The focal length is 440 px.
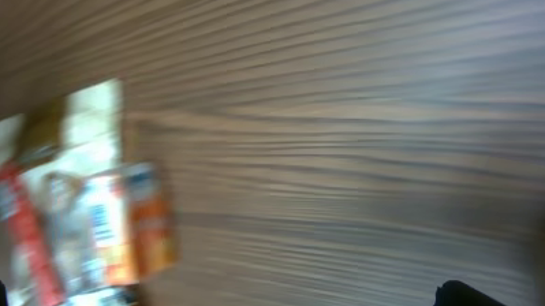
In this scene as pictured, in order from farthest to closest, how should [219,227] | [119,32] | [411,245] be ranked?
[119,32] → [219,227] → [411,245]

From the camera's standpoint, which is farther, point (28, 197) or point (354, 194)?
point (28, 197)

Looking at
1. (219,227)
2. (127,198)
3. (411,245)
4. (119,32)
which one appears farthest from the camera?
(119,32)

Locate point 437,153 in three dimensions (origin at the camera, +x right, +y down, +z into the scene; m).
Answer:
(0.088, 0.000, 0.250)

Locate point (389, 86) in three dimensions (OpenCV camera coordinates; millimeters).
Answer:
(65, -37, 256)

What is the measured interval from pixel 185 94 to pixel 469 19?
17.9 cm

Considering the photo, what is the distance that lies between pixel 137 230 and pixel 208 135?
79 millimetres

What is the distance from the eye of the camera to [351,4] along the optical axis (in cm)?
26.0

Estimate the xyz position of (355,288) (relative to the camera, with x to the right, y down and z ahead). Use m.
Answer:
(0.048, 0.081, 0.272)

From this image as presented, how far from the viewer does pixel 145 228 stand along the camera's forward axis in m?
0.29

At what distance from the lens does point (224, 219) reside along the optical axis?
30.3 cm

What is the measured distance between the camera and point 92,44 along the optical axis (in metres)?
0.34

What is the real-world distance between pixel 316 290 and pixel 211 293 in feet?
0.25

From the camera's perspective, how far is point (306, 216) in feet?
0.92

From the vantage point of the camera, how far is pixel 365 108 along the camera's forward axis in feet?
0.86

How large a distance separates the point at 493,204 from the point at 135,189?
21.1 cm

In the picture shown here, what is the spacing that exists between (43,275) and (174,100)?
0.564 feet

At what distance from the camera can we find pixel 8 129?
0.38 meters

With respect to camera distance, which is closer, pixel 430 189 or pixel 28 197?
pixel 430 189

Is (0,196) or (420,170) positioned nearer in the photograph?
(420,170)

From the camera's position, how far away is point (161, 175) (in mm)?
321

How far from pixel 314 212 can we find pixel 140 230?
0.12m

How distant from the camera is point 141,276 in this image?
286 mm
